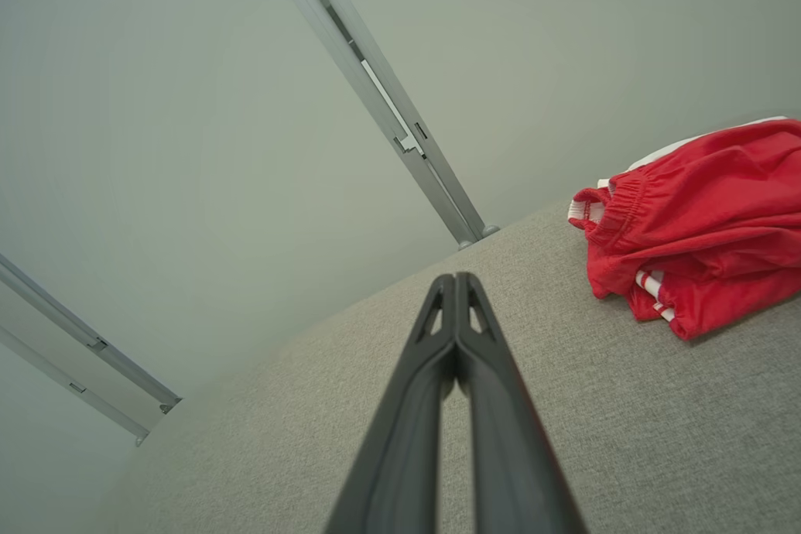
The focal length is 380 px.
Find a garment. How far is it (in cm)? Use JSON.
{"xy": [785, 200], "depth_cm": 19.7}
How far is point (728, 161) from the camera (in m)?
0.223
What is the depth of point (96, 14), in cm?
47.7
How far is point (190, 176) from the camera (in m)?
0.593
